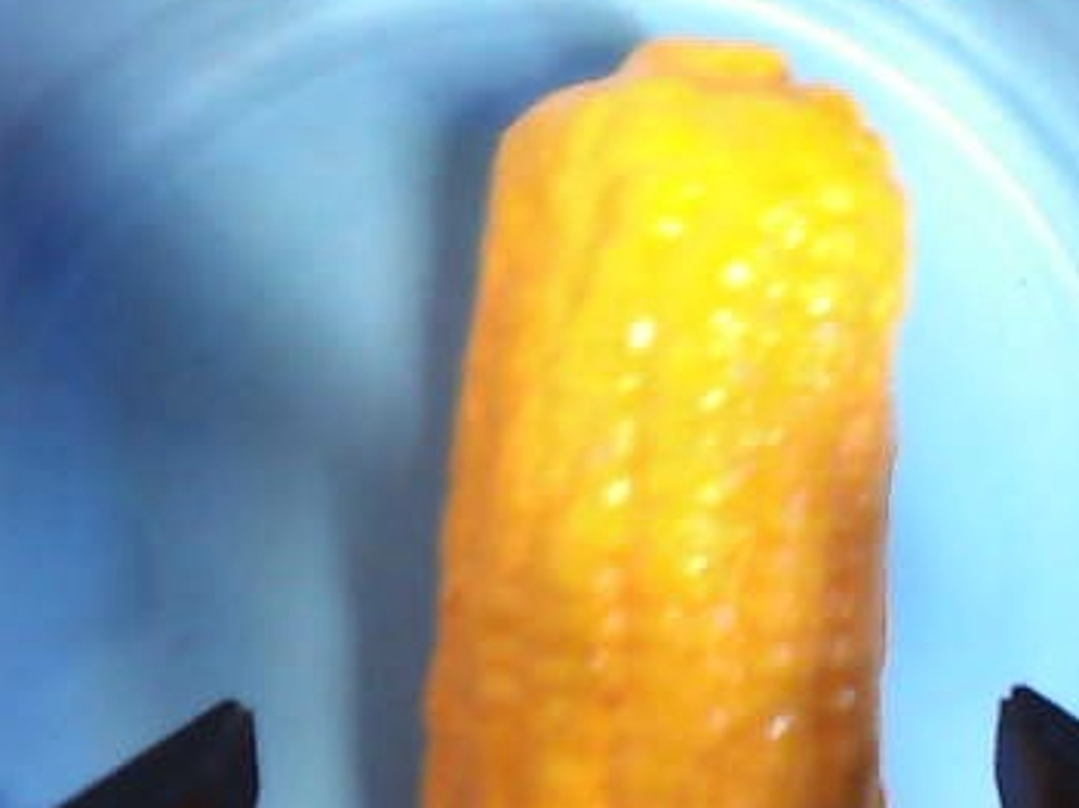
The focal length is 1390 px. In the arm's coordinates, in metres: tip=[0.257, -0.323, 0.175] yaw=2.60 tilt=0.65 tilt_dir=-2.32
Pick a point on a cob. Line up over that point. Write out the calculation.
Cob: at (656, 646)
Going straight down, the gripper lands at: (601, 743)
Gap right in the picture ≈ 0.006 m
Gap up in the picture ≈ 0.009 m
Picture right, in the arm's axes = (cos(yaw), sin(yaw)) = (cos(2.60), sin(2.60)) = (-0.857, 0.516)
Picture up, in the arm's axes = (-sin(yaw), cos(yaw)) = (-0.516, -0.857)
Move = gap right * picture right + gap up * picture up = 0.006 * (-0.857, 0.516) + 0.009 * (-0.516, -0.857) = (-0.010, -0.005) m
New position = tip + move = (0.257, -0.323) + (-0.010, -0.005) = (0.247, -0.328) m
Distance to move = sqrt((-0.010)^2 + (-0.005)^2) = 0.011 m
Lined up before moving (within 0.02 m)? 0.011 < 0.02, so yes
